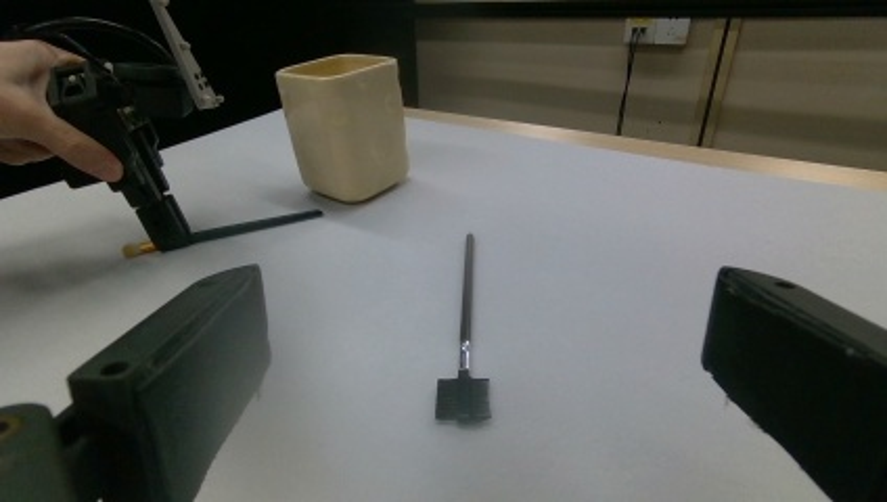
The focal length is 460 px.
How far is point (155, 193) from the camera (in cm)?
33.6
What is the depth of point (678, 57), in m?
1.29
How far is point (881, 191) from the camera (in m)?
0.35
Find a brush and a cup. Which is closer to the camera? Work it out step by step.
Brush: at (463, 392), depth ≈ 21.7 cm
Cup: at (339, 88), depth ≈ 34.4 cm
Depths: 21.7 < 34.4
Closer: brush
